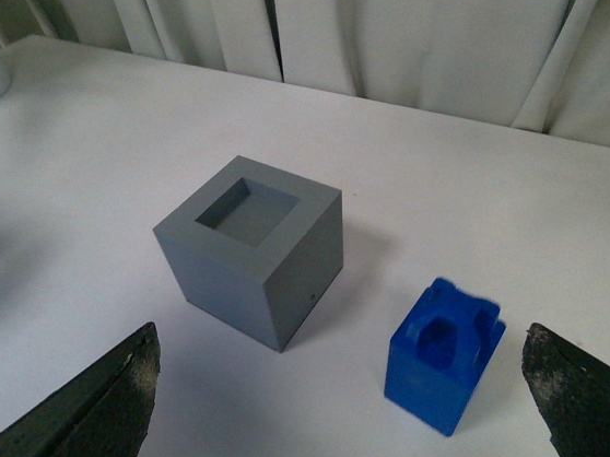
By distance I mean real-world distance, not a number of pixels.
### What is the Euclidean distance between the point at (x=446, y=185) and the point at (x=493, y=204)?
0.047 meters

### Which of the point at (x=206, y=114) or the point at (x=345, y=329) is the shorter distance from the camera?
The point at (x=345, y=329)

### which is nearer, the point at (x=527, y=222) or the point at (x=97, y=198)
The point at (x=527, y=222)

